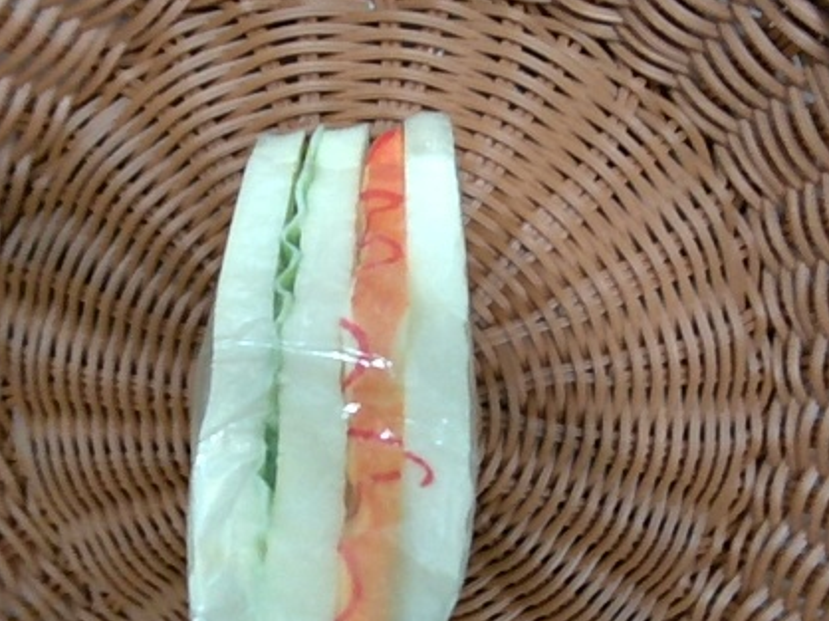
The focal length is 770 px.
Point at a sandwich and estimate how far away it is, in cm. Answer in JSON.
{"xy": [332, 489], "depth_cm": 12.8}
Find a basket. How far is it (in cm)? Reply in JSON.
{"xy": [699, 391], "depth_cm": 20.6}
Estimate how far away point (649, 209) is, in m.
0.197
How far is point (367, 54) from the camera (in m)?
0.194
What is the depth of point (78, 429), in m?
0.223
